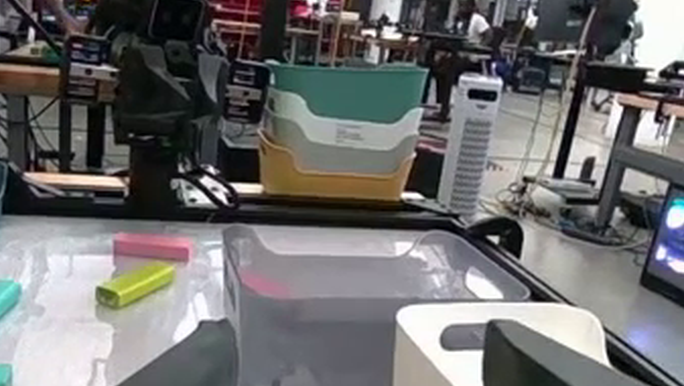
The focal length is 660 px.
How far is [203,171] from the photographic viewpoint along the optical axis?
79.6cm

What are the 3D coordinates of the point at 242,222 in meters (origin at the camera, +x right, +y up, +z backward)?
(-0.122, -0.036, -0.797)

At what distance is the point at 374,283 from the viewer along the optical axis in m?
0.554

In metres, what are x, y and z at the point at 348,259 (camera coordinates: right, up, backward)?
(0.004, -0.055, -0.544)

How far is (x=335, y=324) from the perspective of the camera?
401 millimetres

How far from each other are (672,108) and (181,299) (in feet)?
10.919

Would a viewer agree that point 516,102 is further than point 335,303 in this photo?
Yes

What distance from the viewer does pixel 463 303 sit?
1.385ft

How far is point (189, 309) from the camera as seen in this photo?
52.7cm

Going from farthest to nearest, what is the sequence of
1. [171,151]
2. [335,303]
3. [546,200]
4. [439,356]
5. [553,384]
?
[546,200], [171,151], [335,303], [439,356], [553,384]

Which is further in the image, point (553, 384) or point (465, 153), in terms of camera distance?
point (465, 153)

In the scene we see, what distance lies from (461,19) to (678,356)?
9.545 feet

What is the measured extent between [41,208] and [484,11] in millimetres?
4537

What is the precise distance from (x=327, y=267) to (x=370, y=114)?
377mm

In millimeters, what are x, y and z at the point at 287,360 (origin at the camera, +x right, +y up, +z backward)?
(-35, -105, -405)

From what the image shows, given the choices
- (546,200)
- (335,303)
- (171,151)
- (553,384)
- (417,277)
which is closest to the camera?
(553,384)

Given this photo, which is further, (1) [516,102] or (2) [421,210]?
(1) [516,102]

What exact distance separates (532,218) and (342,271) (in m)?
3.874

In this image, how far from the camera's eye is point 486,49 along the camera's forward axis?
4692 mm

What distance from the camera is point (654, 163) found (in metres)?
3.580

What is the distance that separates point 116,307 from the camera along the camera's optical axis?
1.664ft

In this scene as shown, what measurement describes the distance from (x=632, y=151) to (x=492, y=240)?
10.738ft

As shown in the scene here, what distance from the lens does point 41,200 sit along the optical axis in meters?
0.713
